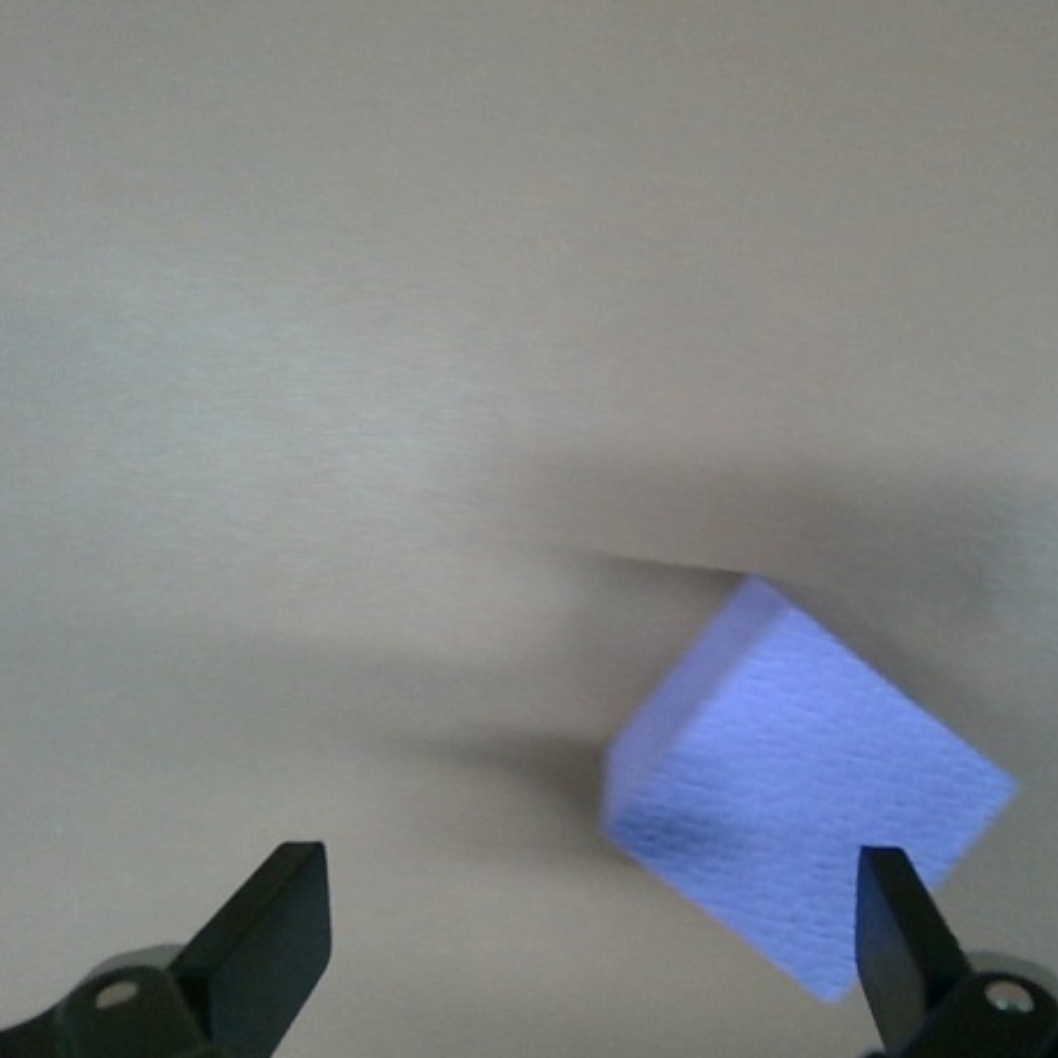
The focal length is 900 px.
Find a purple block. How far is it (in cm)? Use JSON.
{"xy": [771, 757], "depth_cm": 17.7}
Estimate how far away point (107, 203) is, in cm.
21.9
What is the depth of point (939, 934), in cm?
12.0
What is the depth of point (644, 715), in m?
0.224
